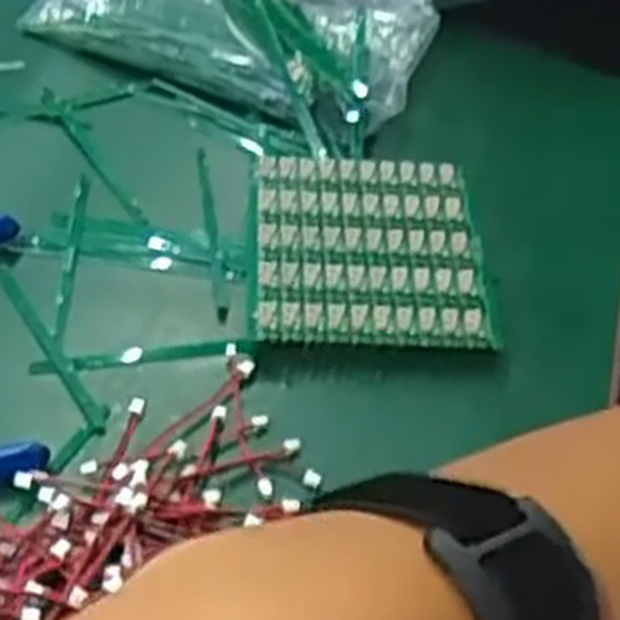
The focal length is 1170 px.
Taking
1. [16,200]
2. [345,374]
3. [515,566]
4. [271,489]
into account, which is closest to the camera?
[515,566]

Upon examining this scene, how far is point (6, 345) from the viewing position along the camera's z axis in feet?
1.264

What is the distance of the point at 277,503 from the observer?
346 millimetres

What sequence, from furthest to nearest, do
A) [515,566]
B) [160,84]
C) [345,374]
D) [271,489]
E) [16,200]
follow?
1. [160,84]
2. [16,200]
3. [345,374]
4. [271,489]
5. [515,566]

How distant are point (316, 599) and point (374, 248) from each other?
191mm

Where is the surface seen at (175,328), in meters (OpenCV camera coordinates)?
(-0.045, 0.006, 0.394)

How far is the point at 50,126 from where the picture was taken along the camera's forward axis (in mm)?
463

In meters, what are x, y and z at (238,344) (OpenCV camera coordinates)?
(-0.023, 0.011, 0.385)

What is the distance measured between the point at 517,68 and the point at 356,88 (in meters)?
0.097

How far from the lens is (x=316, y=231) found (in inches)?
16.15

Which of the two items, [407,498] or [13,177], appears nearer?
[407,498]

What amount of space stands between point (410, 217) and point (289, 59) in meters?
0.093

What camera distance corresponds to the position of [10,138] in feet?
1.489

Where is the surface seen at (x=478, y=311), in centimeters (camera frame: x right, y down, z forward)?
(5.6, 0.0, 39.2)

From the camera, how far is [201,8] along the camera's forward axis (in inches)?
19.42

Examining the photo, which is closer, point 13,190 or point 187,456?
point 187,456

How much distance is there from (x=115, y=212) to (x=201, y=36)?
10.1 cm

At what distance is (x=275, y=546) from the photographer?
249 millimetres

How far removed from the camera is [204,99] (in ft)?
1.574

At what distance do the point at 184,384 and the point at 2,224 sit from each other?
0.091m

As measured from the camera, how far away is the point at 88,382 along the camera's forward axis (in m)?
0.373

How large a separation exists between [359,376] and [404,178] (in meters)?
0.087
